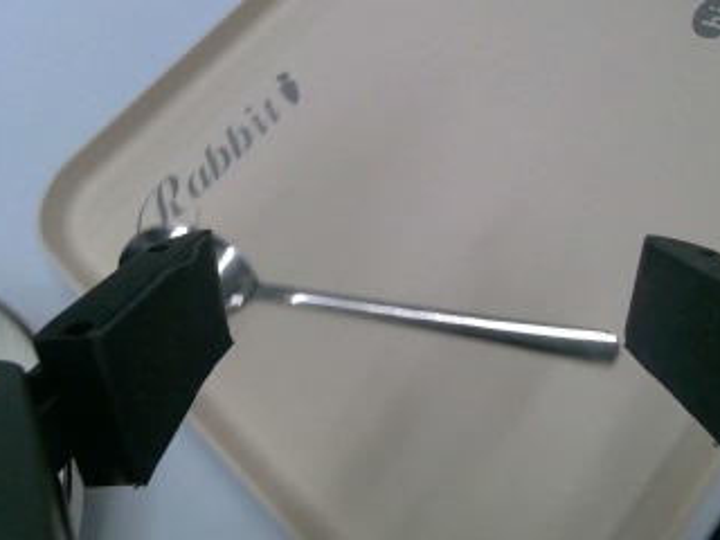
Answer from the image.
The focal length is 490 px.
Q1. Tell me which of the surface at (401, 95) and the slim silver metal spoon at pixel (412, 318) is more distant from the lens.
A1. The surface at (401, 95)

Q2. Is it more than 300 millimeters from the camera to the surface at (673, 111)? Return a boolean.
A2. False

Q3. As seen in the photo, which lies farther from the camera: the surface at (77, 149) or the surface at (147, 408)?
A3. The surface at (77, 149)

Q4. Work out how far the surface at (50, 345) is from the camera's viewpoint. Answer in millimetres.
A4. 67 millimeters

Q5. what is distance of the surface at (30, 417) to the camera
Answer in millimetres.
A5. 62 millimeters

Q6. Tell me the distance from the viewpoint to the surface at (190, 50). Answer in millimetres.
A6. 240 millimeters

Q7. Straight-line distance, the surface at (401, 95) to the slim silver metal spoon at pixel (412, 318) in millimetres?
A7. 102 millimeters

